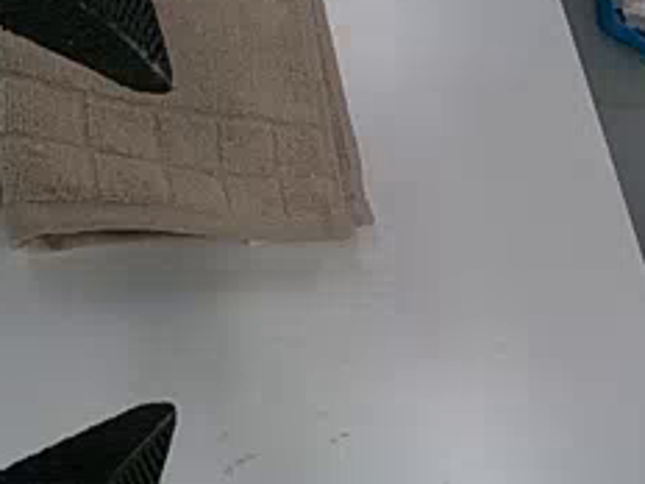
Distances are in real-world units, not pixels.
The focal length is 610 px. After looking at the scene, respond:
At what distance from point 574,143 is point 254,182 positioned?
9.78 inches

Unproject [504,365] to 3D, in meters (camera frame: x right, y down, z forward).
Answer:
(0.107, 0.073, 0.342)

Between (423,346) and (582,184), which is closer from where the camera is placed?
(423,346)

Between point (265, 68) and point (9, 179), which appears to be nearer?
point (9, 179)

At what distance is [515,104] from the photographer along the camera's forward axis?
40.7cm

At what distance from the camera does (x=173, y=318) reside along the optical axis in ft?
0.908

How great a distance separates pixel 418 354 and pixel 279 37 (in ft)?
0.616

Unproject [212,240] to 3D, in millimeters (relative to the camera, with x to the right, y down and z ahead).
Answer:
(-50, -1, 293)

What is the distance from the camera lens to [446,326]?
1.093 ft

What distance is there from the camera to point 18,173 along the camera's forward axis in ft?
0.845

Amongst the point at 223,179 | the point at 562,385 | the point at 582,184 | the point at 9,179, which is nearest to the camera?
the point at 9,179

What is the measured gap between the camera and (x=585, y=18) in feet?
6.093

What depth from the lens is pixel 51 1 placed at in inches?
5.68

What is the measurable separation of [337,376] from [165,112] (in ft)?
0.495

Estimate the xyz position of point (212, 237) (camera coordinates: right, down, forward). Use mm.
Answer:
(-49, -2, 291)

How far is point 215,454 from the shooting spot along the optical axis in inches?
10.53

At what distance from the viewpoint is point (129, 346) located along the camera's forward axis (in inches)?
10.50

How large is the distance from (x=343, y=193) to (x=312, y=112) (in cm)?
4.7

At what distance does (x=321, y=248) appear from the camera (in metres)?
0.316

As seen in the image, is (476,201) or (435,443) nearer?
(435,443)

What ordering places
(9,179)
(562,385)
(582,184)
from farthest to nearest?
(582,184) → (562,385) → (9,179)

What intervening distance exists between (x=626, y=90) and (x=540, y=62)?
169.4cm

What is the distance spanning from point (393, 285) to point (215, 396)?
0.109 metres
